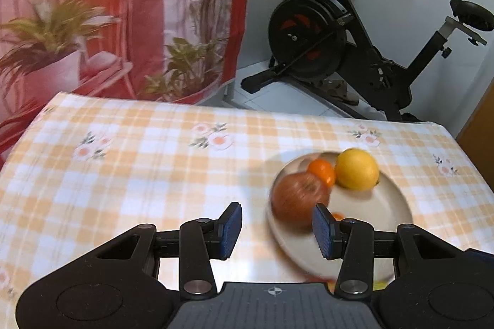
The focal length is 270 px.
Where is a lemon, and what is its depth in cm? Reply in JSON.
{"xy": [356, 169], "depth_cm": 33.6}
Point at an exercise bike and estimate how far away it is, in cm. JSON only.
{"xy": [309, 45], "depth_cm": 128.4}
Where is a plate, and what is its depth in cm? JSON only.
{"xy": [382, 206], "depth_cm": 35.1}
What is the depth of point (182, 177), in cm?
33.3
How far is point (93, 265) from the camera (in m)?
0.06
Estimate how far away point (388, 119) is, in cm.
123.1
